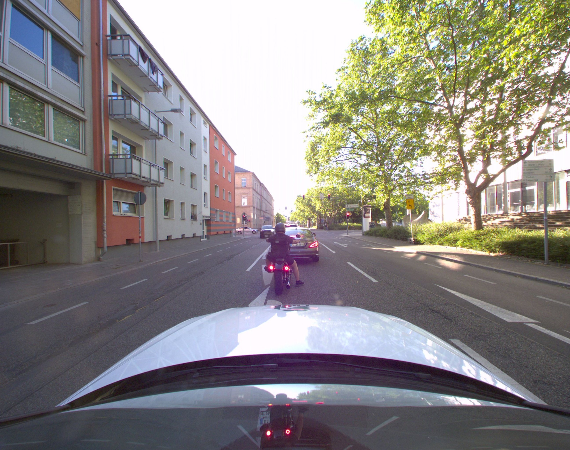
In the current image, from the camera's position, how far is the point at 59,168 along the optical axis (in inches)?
286

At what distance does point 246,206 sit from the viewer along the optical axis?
48.6m

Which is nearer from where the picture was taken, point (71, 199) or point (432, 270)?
point (432, 270)

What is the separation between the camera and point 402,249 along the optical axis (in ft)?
42.2

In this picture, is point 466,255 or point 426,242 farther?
point 426,242

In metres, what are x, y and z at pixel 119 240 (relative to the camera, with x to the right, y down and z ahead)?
(-8.33, 0.79, 10.47)

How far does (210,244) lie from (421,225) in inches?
647

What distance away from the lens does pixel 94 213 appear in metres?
9.39

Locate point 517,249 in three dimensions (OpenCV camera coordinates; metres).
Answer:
(9.00, 0.98, 8.41)

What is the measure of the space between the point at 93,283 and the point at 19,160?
4.25 meters

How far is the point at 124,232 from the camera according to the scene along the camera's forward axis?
35.5 ft

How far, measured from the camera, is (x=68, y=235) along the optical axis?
9.03 m

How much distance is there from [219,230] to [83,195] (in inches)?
626

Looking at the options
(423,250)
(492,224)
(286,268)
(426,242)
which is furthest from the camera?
(492,224)

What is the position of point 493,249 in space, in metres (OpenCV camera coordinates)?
(9.01, 1.11, 9.41)

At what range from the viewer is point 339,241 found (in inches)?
763

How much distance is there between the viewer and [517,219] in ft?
51.6

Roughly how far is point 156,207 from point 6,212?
5.62 metres

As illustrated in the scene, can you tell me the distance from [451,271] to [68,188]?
1486cm

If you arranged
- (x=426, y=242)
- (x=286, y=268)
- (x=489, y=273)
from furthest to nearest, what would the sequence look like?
(x=426, y=242), (x=489, y=273), (x=286, y=268)

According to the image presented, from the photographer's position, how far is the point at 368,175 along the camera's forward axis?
21853 millimetres

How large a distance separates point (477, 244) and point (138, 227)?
56.9 feet

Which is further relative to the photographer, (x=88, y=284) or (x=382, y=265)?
(x=382, y=265)
